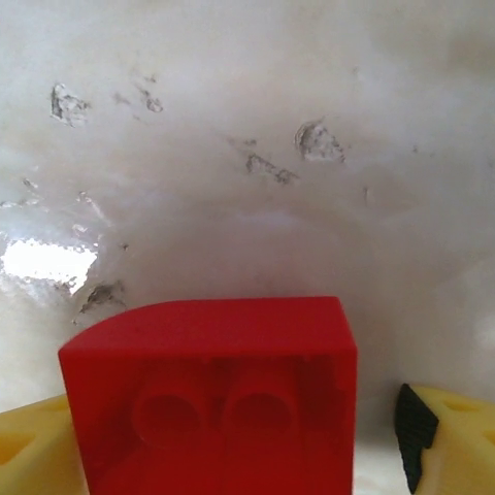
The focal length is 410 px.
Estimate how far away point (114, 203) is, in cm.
8.1
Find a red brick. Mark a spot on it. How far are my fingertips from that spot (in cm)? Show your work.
Where the fingertips would meet: at (259, 405), depth ≈ 9.3 cm
Red brick: at (210, 396), depth ≈ 6.8 cm
Ahead = object depth - fingertip depth = 6.8 - 9.3 = -2.5 cm
Right of the fingertips ≈ -0.8 cm
Down from the fingertips ≈ -1.1 cm
Distance = √(ahead² + right² + down²) = √((-2.5)² + (-0.8)² + (-1.1)²) = 2.8 cm
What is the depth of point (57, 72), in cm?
7.4
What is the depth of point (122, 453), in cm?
7.1
